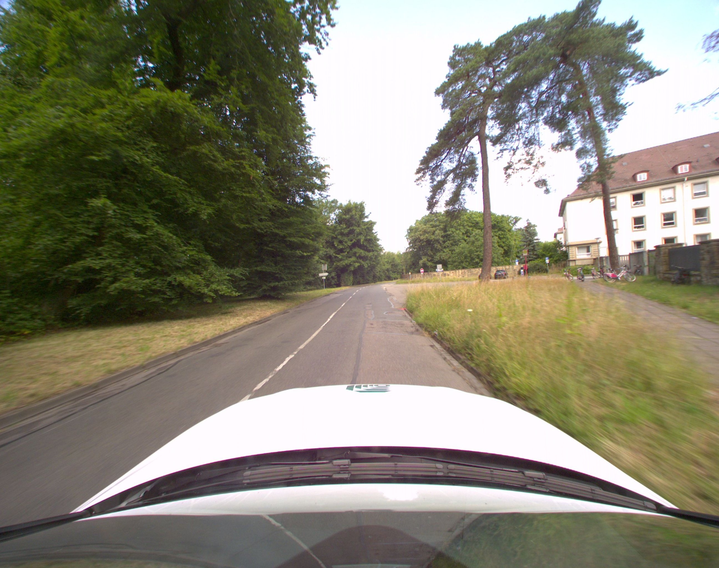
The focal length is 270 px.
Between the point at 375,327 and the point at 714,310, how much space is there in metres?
7.91

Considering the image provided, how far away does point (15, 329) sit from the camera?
348 inches

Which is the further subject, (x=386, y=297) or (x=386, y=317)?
(x=386, y=297)

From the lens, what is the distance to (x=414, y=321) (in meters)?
9.92

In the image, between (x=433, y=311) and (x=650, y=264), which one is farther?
(x=650, y=264)

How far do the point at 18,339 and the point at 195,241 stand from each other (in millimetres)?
6102

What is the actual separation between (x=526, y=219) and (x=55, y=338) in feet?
206

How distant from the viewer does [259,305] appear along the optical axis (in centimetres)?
1584

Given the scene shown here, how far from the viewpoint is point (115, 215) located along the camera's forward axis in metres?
9.48

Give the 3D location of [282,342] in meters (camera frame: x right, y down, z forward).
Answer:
(-2.17, 1.56, 7.11)

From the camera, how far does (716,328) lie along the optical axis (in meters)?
5.17

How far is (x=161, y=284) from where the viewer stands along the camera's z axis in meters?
10.8

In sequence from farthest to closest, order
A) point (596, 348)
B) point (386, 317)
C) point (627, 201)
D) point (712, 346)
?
point (627, 201), point (386, 317), point (712, 346), point (596, 348)

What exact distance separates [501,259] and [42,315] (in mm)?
80798

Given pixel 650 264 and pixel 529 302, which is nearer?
pixel 529 302

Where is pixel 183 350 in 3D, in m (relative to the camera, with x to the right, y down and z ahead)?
(-4.76, 1.77, 7.06)

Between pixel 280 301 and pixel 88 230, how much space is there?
1087 centimetres

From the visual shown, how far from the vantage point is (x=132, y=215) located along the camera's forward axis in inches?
392

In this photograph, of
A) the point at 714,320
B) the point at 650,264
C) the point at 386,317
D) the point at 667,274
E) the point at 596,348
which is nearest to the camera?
the point at 596,348

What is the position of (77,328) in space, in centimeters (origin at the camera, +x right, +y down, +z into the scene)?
(-1095, 174, 1026)

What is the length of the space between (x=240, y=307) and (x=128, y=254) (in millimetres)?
5638

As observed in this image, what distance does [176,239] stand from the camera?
391 inches

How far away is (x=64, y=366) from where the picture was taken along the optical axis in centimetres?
523
